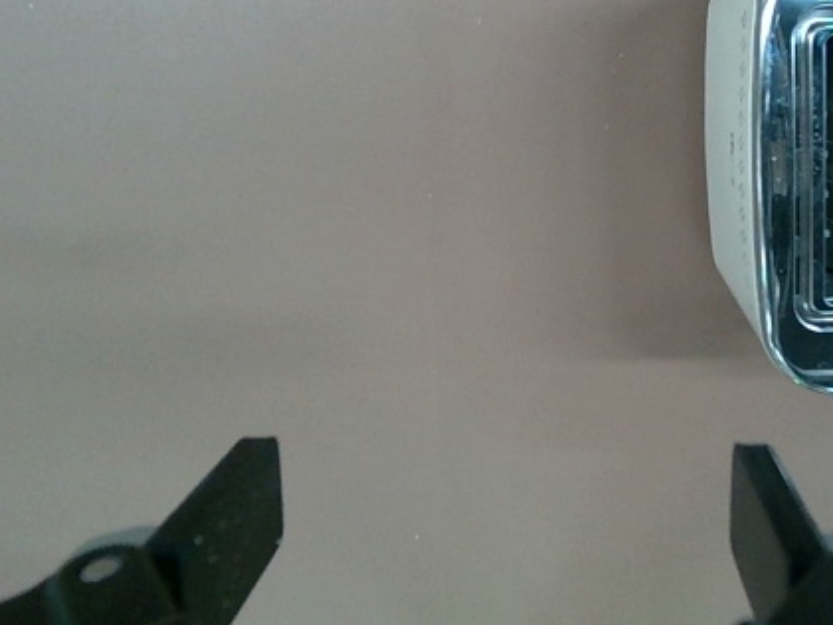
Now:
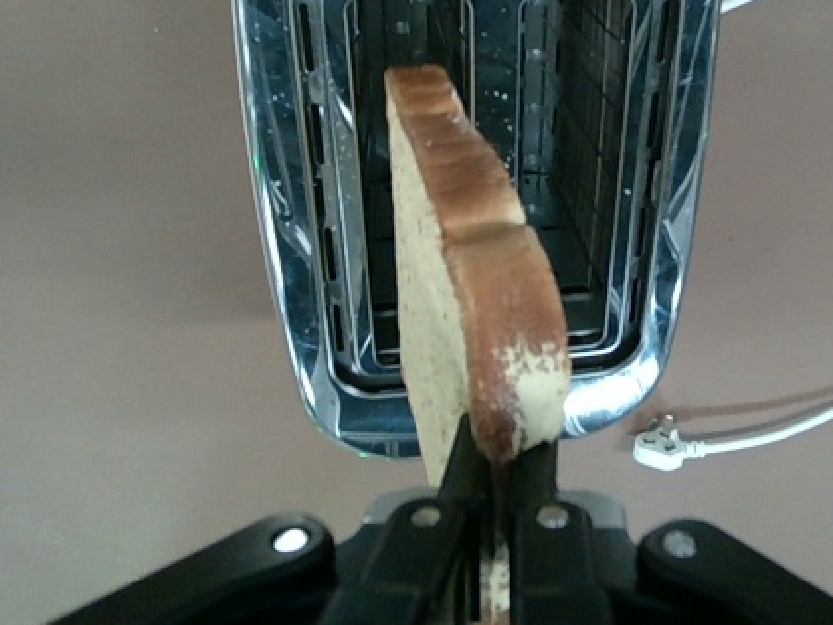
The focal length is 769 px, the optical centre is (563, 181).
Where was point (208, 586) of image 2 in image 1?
on the gripper
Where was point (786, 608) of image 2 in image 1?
on the gripper
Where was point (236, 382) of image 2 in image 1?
[628, 415]
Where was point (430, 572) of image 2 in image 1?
on the gripper
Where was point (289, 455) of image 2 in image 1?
[663, 492]
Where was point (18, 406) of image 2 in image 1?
[471, 423]
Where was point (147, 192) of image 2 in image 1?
[585, 247]
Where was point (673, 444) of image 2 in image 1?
out of view
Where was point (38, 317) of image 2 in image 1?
[497, 346]
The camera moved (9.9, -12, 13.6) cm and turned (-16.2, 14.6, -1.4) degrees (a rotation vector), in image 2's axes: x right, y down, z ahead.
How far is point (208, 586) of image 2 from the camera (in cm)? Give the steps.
In image 1: it moves with the camera, so can't triangulate
Depth by eye ≈ 9.9 cm
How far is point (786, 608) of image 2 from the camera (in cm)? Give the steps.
In image 1: it moves with the camera, so can't triangulate
Depth by eye ≈ 9.5 cm
